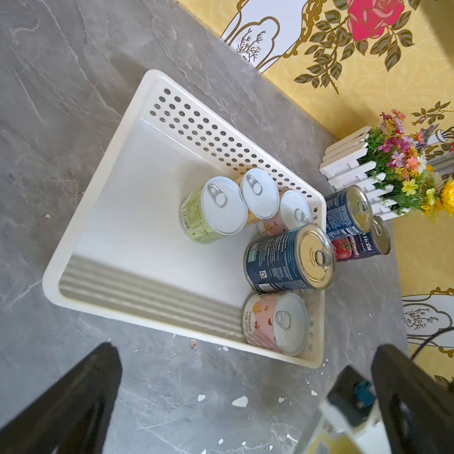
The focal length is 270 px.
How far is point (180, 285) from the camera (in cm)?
35.2
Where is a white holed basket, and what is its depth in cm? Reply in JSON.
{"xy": [126, 270], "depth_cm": 31.5}
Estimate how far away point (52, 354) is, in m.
0.255
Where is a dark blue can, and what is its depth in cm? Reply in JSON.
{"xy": [350, 212], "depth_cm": 46.8}
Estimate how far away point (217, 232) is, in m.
0.341
